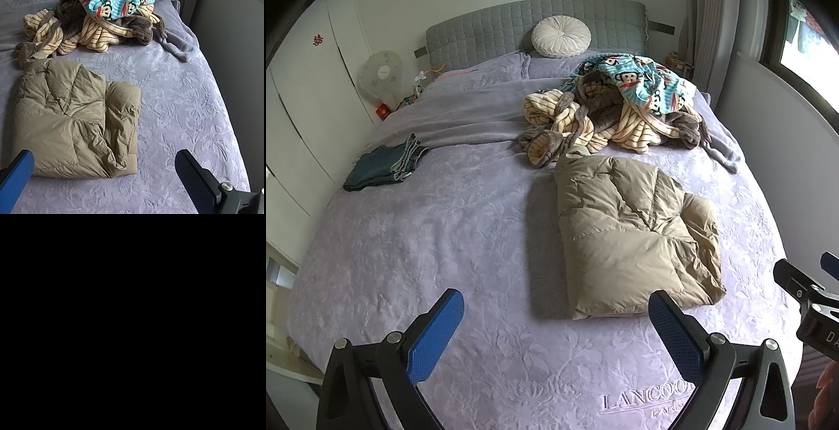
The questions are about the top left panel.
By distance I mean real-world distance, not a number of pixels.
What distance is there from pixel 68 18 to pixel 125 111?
45.3 centimetres

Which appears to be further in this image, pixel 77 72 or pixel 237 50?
pixel 237 50

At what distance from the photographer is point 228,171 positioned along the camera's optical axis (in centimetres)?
36.2

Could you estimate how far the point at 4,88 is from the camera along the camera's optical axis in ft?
1.45

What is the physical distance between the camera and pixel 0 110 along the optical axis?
15.72 inches

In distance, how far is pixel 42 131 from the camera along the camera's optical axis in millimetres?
280

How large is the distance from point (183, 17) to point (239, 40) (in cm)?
64.5

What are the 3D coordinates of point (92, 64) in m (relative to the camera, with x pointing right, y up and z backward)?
(-0.129, 0.143, -0.538)

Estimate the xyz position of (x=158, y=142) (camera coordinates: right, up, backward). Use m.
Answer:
(0.067, -0.090, -0.409)

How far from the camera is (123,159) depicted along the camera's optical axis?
284 millimetres

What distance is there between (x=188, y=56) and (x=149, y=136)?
34.9 cm

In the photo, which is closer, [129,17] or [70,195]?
[70,195]

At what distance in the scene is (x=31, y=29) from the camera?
563mm

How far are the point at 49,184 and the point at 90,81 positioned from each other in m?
0.25

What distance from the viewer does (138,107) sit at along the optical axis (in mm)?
370

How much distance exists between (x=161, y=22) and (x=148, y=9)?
7.4cm

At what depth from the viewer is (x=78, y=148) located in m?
0.28

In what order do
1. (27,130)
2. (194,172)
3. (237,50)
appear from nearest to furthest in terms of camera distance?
(194,172)
(27,130)
(237,50)

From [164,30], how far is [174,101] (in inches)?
12.66

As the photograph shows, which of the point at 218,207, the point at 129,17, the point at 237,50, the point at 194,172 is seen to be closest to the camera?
the point at 218,207

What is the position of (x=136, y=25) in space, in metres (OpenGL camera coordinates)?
(0.025, 0.297, -0.559)

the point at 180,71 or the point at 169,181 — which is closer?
the point at 169,181

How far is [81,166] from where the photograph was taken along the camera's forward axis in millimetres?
262
